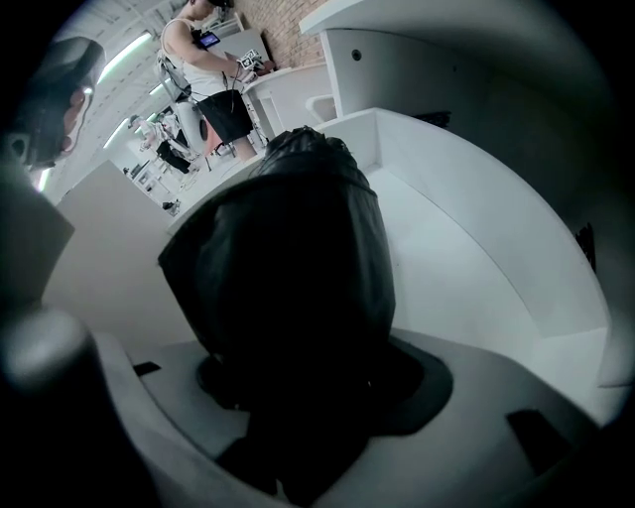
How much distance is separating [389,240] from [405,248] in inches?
0.73

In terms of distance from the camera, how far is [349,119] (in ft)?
0.47

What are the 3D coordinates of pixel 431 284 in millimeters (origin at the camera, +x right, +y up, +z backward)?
(102, -27, -122)

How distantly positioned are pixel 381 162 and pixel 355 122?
0.07 metres

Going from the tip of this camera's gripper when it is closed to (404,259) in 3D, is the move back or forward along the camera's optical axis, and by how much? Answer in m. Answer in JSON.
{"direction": "forward", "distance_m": 0.032}

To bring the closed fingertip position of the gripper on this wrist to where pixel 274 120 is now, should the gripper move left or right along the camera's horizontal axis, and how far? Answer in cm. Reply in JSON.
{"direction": "left", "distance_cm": 26.0}

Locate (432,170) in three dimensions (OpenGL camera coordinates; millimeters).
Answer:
(122, 95, -132)

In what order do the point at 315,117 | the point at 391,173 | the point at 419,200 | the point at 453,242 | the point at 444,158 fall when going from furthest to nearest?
the point at 315,117
the point at 391,173
the point at 419,200
the point at 453,242
the point at 444,158

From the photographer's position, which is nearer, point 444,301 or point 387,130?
point 444,301

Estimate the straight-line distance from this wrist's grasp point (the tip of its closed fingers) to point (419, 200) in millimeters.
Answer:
186

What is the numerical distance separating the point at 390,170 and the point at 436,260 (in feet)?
0.48

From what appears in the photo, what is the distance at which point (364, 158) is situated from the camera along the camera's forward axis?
0.20 m

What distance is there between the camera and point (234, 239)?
5.9 cm

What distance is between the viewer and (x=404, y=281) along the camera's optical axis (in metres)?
0.13

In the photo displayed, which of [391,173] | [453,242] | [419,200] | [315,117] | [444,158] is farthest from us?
[315,117]

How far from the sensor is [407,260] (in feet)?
0.45

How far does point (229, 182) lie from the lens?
137mm

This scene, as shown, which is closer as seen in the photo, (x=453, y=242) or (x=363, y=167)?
(x=453, y=242)

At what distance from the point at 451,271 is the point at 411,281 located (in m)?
0.04

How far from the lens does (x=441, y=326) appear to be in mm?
104

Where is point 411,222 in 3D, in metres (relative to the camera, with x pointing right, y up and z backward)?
(0.101, 0.038, -0.154)

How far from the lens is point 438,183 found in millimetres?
134

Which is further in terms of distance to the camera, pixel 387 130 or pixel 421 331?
pixel 387 130

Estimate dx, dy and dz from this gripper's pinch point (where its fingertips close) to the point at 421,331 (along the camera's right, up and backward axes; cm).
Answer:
(9.5, -1.5, -0.6)

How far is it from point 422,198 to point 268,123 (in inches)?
60.99

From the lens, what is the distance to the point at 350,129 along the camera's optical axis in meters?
0.15

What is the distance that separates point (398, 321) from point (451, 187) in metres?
0.15
